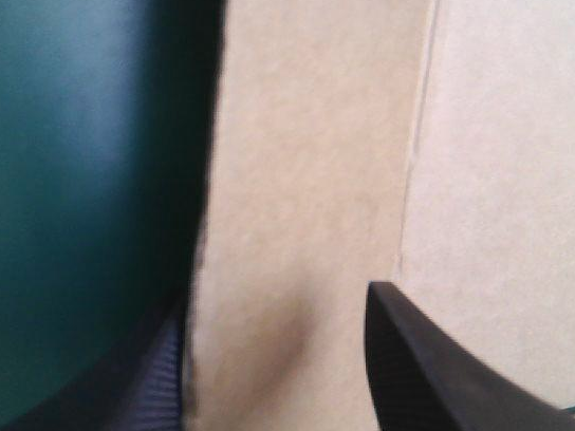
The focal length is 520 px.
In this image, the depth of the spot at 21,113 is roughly 0.130 m.
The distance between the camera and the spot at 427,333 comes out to 0.095 m.
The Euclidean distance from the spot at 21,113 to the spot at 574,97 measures 0.194 m.
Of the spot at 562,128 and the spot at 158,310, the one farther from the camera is the spot at 562,128.
